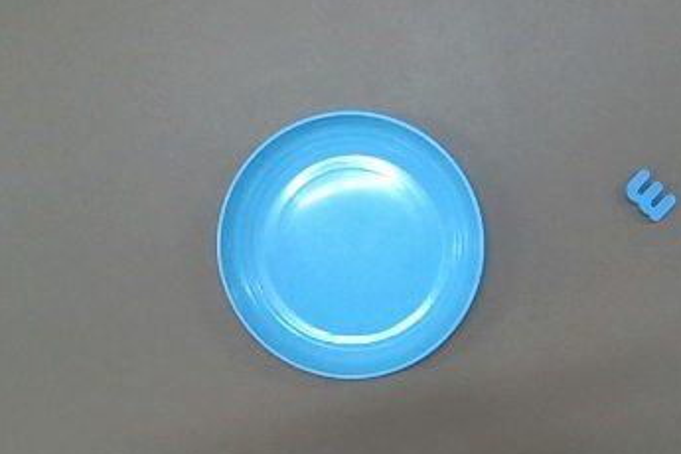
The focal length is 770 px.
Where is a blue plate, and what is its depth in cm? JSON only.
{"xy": [352, 245], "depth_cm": 58.3}
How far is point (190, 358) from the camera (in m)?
0.601
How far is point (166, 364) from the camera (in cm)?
60.2
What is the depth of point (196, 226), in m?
0.592
